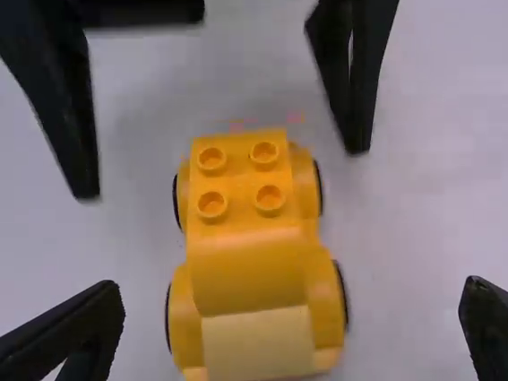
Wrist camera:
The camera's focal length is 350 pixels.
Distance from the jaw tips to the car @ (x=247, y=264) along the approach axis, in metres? 0.007 m
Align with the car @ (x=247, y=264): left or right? left
